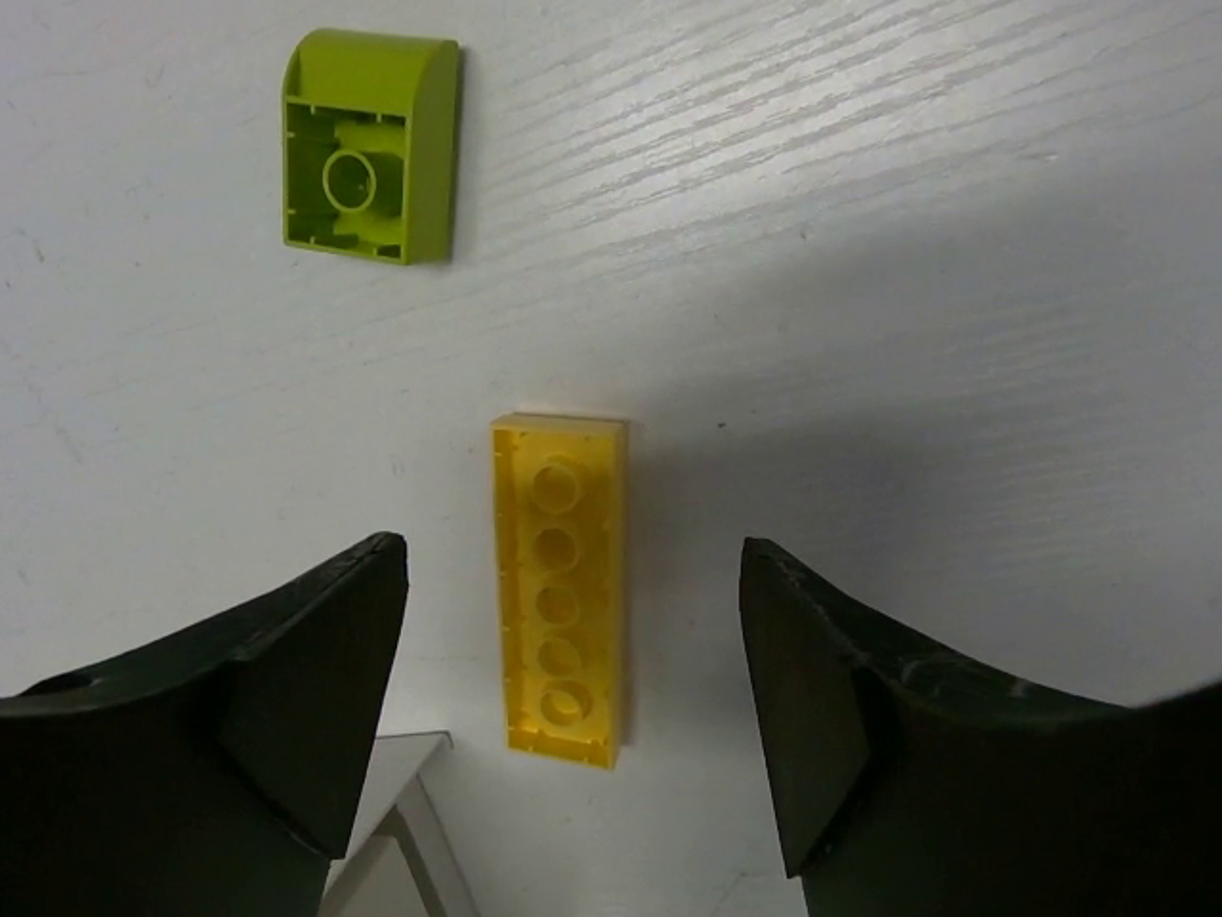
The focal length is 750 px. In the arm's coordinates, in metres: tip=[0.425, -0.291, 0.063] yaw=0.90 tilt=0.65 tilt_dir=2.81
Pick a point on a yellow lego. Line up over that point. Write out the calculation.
Yellow lego: at (558, 467)
Where the gripper would land: (610, 498)
Error right in the image ≈ -0.012 m
Error up in the image ≈ 0.007 m
Image right, in the arm's axes = (cos(yaw), sin(yaw)) = (cos(0.90), sin(0.90)) = (0.622, 0.783)
Image up, in the arm's axes = (-sin(yaw), cos(yaw)) = (-0.783, 0.622)
Move = error right × image right + error up × image up = -0.012 × (0.622, 0.783) + 0.007 × (-0.783, 0.622) = (-0.013, -0.005) m
Target = tip + move = (0.425, -0.291) + (-0.013, -0.005) = (0.412, -0.296) m
Length of the move = √((-0.013)² + (-0.005)²) = 0.014 m
Already lined up (within 0.02 m)? 0.014 < 0.02, so yes
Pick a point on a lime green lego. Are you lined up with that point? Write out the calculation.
Lime green lego: at (371, 100)
Where the gripper would land: (610, 498)
Error right in the image ≈ -0.048 m
Error up in the image ≈ 0.087 m
Image right, in the arm's axes = (cos(yaw), sin(yaw)) = (cos(0.90), sin(0.90)) = (0.622, 0.783)
Image up, in the arm's axes = (-sin(yaw), cos(yaw)) = (-0.783, 0.622)
Move = error right × image right + error up × image up = -0.048 × (0.622, 0.783) + 0.087 × (-0.783, 0.622) = (-0.098, 0.017) m
Target = tip + move = (0.425, -0.291) + (-0.098, 0.017) = (0.327, -0.274) m
Length of the move = √((-0.098)² + 0.017²) = 0.099 m
Lined up (within 0.02 m)? 0.099 ≥ 0.02, so no
